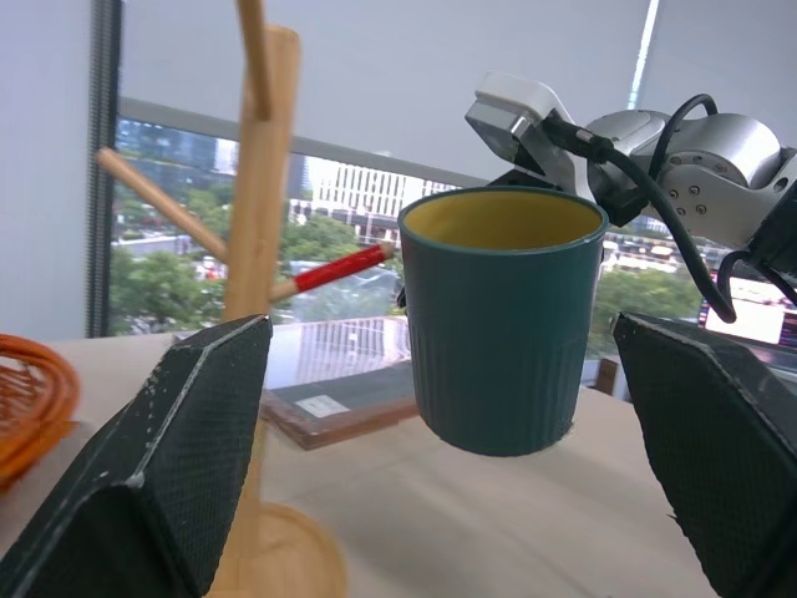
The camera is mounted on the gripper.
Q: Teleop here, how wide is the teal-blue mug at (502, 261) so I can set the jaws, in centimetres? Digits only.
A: 6.9
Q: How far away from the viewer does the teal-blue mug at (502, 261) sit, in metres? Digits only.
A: 0.162
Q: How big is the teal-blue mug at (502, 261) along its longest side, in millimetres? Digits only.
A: 112
